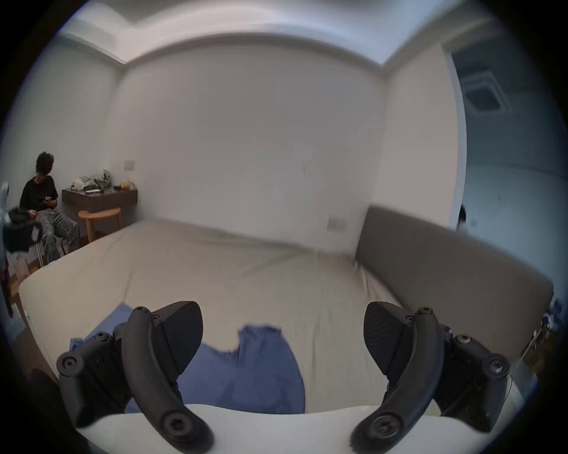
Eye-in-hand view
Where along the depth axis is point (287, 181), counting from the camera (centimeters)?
133 cm.

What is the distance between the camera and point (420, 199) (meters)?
0.82 m.

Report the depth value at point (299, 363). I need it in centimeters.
41 cm.

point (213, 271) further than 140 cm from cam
Nope.

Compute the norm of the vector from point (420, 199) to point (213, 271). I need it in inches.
51 in.

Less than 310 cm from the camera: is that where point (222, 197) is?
Yep.

